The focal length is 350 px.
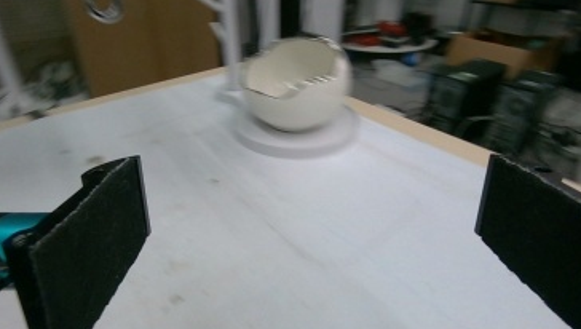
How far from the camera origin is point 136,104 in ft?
1.791

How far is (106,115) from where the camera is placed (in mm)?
508

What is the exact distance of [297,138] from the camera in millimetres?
424

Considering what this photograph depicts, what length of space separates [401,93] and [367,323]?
91.54 inches

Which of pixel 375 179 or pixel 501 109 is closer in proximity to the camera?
pixel 375 179

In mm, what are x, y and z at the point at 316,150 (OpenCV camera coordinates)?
(30, -16, 408)

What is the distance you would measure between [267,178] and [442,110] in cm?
137.8

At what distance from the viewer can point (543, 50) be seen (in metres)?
2.114

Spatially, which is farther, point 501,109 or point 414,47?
point 414,47

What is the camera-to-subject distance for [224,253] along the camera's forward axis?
0.285m

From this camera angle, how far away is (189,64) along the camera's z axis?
2.000m

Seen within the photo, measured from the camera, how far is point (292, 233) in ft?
1.000

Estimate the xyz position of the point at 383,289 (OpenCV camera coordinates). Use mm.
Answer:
(68, 91, 258)

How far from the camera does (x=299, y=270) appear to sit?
0.892 feet

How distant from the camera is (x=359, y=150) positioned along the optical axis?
423mm

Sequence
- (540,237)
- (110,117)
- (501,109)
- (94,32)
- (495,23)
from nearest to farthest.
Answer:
(540,237), (110,117), (501,109), (94,32), (495,23)

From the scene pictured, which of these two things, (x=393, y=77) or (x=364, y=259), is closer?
(x=364, y=259)

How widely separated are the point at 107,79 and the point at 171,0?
538 mm

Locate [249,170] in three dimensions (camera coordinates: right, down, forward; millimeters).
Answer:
(-46, 6, 389)

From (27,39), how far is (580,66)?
341.7cm

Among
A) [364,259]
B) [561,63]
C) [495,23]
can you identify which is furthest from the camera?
[495,23]

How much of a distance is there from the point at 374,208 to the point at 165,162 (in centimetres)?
24.0

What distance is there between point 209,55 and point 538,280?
7.038 ft
